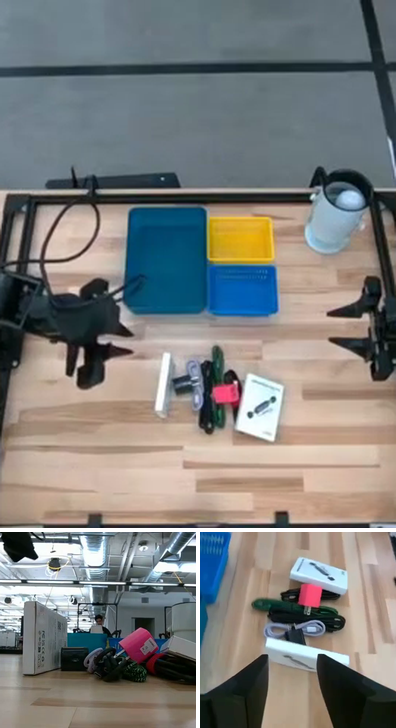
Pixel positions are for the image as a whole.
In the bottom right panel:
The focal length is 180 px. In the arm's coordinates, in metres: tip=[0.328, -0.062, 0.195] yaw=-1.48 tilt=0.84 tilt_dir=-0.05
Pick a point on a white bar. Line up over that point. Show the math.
White bar: pixel (307, 658)
Spot straight below the gripper: (266, 700)
Error right in the image ≈ 0.048 m
Error up in the image ≈ 0.047 m
Image right, in the arm's axes = (cos(yaw), sin(yaw)) = (cos(-1.48), sin(-1.48)) = (0.091, -0.996)
Image up, in the arm's axes = (-sin(yaw), cos(yaw)) = (0.996, 0.091)
Move = error right × image right + error up × image up = 0.048 × (0.091, -0.996) + 0.047 × (0.996, 0.091) = (0.051, -0.044) m
New position = tip + move = (0.328, -0.062) + (0.051, -0.044) = (0.379, -0.106) m
Length of the move = √(0.051² + (-0.044)²) = 0.067 m
Already lined up (within 0.02 m)? 0.067 ≥ 0.02, so no
